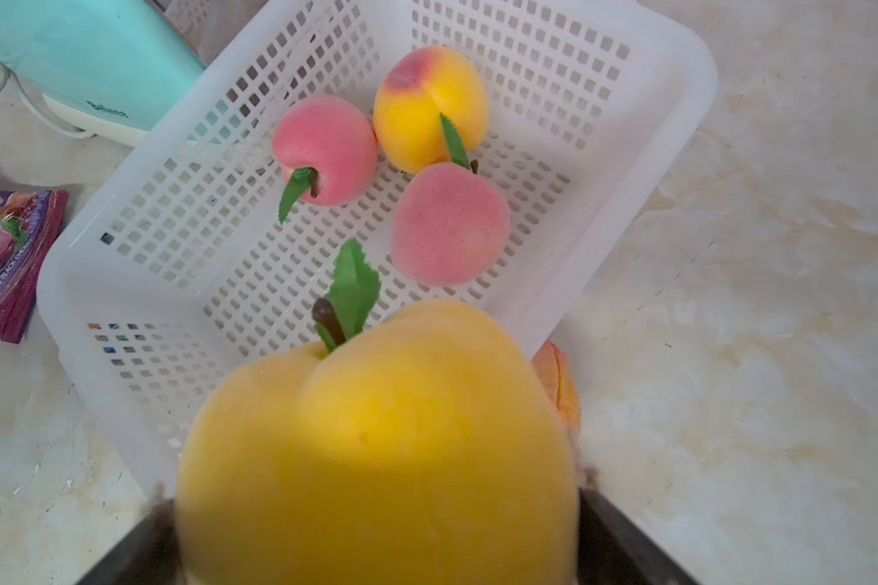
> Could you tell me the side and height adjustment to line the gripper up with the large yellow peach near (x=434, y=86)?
right by 3.4 centimetres, up by 5.8 centimetres
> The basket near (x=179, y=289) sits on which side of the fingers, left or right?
left
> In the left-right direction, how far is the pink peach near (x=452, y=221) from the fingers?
right by 4.2 centimetres
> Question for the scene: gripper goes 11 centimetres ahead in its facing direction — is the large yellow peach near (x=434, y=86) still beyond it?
yes
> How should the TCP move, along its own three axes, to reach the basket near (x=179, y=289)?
left by 16.1 centimetres, down by 8.3 centimetres, forward by 24.6 centimetres
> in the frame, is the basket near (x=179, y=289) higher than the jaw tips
yes
